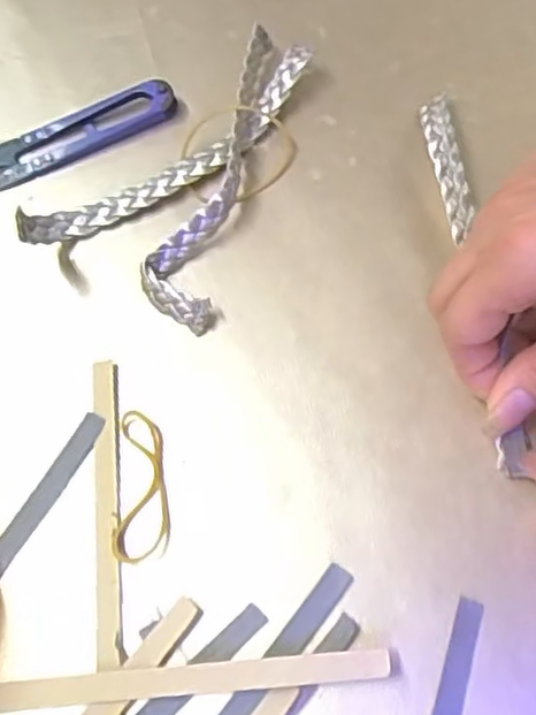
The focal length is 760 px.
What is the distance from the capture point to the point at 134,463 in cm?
28.6

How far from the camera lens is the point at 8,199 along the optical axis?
0.339 metres

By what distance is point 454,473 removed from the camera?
0.271 m

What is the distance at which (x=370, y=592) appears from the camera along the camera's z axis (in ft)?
0.853

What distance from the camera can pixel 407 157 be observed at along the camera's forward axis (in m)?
0.323

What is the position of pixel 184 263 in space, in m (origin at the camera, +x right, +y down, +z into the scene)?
(-0.034, -0.039, 0.315)

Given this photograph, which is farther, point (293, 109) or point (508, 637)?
point (293, 109)

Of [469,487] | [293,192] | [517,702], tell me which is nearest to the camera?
[517,702]

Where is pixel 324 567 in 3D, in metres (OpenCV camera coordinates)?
(0.020, 0.071, 0.264)

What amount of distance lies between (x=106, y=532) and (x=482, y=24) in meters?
0.280

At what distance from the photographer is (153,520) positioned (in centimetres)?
27.7

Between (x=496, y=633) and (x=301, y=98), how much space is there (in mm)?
234

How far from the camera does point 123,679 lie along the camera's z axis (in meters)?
0.256

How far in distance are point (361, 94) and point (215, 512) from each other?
0.643 ft

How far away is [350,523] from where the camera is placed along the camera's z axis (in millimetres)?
269

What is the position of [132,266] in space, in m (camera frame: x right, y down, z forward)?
(-0.056, -0.039, 0.326)

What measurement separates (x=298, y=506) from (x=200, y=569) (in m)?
0.040

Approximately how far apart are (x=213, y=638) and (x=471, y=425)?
0.380ft

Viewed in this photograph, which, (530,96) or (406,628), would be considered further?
(530,96)

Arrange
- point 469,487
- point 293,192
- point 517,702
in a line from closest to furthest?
point 517,702 → point 469,487 → point 293,192

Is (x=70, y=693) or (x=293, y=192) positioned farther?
(x=293, y=192)

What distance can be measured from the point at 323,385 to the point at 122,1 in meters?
0.227

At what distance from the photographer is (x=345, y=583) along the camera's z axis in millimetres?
262
